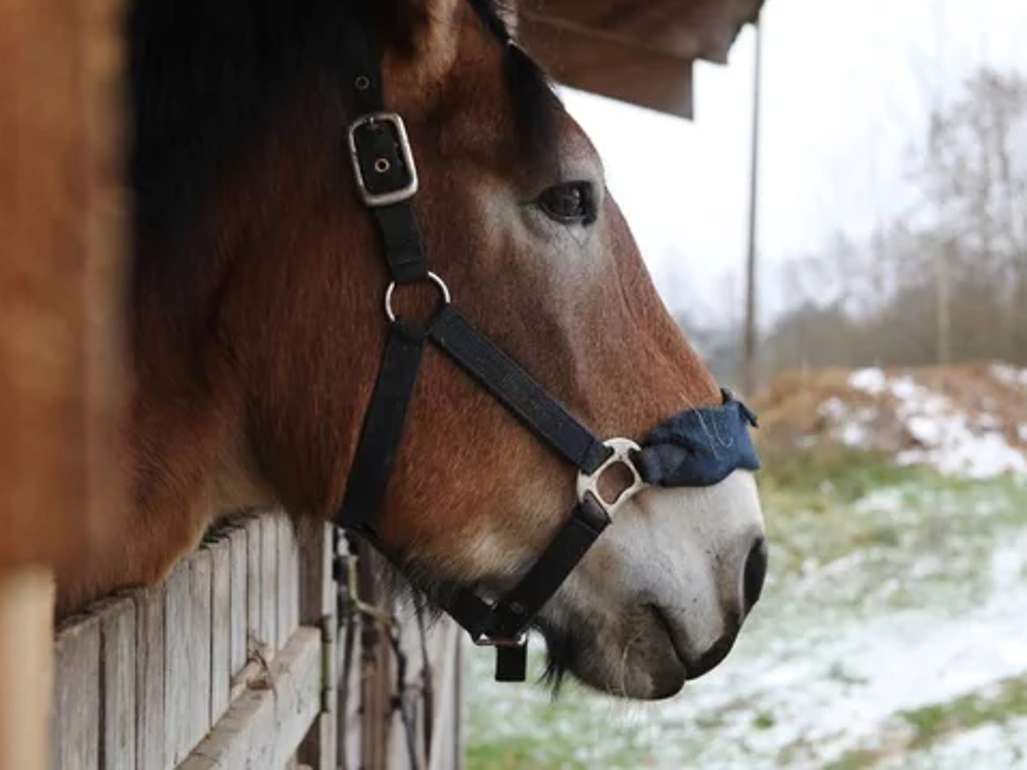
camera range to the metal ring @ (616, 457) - 1.34 m
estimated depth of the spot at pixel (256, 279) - 1.28 m
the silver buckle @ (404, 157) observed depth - 1.30 m
